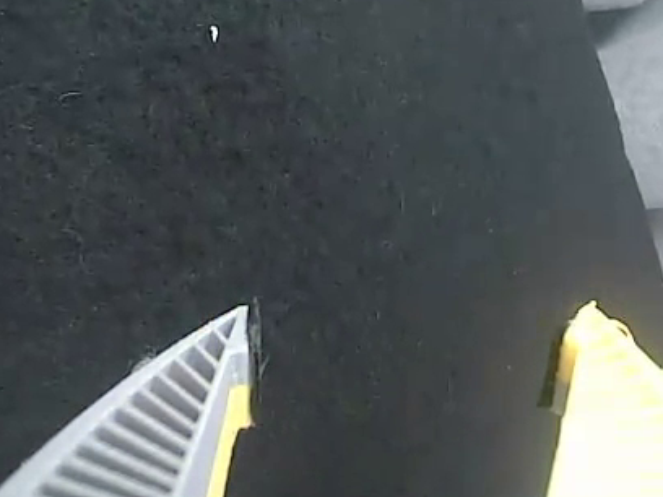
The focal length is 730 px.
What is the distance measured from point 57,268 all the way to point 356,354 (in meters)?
0.11

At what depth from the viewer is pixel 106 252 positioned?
0.681 ft

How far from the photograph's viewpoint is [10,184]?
19.4cm

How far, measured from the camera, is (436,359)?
11.42 inches

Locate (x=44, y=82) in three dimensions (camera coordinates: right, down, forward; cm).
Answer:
(-7.9, -4.6, 20.5)

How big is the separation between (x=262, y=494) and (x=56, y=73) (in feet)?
0.45

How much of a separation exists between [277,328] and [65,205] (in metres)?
0.08

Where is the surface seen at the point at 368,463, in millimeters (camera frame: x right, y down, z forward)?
(13, 74, 259)

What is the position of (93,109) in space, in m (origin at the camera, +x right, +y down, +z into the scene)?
(-0.069, -0.040, 0.213)

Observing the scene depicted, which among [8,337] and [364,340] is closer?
[8,337]

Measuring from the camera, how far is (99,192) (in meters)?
0.21

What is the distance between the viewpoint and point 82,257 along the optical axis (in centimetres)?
20.3

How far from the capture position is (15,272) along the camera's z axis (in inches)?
7.54

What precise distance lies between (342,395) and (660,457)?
6.75 inches

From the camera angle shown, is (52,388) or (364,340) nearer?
(52,388)

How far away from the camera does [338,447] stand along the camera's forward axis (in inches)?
9.93

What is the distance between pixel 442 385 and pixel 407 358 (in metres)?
0.02

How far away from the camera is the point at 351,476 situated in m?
0.25

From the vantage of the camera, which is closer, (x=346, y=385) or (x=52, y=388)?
(x=52, y=388)

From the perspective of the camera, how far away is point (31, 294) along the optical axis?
0.632 ft
